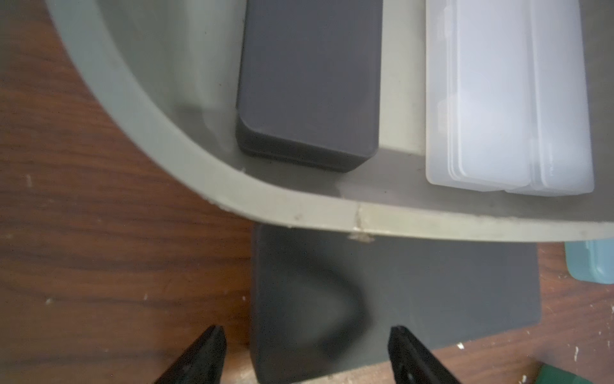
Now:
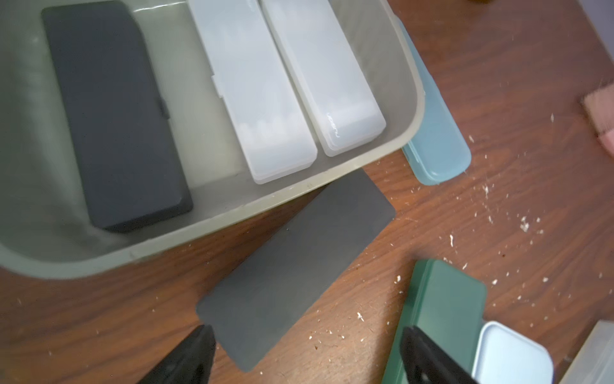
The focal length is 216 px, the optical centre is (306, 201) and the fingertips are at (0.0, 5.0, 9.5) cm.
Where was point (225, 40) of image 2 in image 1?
out of view
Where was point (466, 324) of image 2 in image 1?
out of view
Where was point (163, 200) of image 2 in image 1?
[350, 142]
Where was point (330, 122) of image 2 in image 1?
[549, 152]
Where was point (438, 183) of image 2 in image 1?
[588, 281]
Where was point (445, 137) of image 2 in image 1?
out of view
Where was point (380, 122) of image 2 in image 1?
[589, 183]
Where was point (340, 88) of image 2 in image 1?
[566, 118]
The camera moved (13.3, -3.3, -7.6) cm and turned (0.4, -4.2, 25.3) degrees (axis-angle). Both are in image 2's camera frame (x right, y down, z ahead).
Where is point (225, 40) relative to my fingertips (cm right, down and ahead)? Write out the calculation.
Same point in image 1: out of view, so can't triangulate
Depth: about 21.2 cm
Right of the camera: about -8.1 cm
Down from the camera: about -14.9 cm
From the fingertips = (right, down, depth) - fingertips = (-8.1, -14.9, 21.2) - (0.0, 5.0, 9.5) = (-8.1, -19.9, 11.7) cm
Between the fingers? no
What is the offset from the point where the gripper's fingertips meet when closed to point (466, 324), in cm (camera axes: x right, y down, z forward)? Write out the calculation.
Same point in image 1: out of view, so can't triangulate
Depth: about 21.3 cm
Right of the camera: about 15.8 cm
Down from the camera: about 11.4 cm
From the fingertips = (right, down, depth) - fingertips = (15.8, 11.4, 21.3) - (0.0, 5.0, 9.5) = (15.8, 6.4, 11.8) cm
Between the fingers? no
